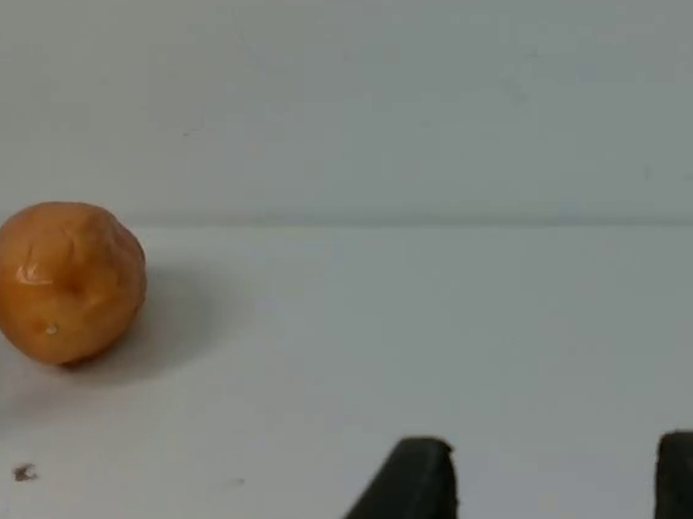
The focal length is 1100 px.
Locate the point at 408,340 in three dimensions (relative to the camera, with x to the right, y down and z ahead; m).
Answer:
(0.027, 0.036, 0.496)

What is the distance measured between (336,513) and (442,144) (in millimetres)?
234

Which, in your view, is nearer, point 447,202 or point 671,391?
point 671,391

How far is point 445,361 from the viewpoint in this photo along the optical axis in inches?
18.82

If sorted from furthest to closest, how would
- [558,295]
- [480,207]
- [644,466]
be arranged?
[480,207]
[558,295]
[644,466]

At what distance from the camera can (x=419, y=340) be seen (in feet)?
1.625

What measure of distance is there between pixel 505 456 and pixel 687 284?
0.520ft

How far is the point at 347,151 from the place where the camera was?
0.582m

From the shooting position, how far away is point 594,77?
0.545 m

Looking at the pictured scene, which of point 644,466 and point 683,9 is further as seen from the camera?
point 683,9

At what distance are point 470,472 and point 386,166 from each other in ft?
0.701

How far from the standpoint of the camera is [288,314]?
522mm

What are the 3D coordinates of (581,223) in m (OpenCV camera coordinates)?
(0.126, -0.019, 0.586)

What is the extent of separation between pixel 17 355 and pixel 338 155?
0.182 metres

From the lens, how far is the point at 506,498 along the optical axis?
15.71 inches

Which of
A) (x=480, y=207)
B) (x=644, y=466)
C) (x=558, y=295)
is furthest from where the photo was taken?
(x=480, y=207)

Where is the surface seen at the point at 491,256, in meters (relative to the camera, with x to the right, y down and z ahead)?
(0.073, -0.001, 0.558)

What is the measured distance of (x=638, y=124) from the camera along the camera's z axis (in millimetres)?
555

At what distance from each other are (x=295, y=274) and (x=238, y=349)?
0.067 meters

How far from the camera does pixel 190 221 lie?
612mm

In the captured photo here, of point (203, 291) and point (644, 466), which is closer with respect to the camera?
point (644, 466)

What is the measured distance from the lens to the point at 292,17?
21.64 inches

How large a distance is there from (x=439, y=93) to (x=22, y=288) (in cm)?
22.0
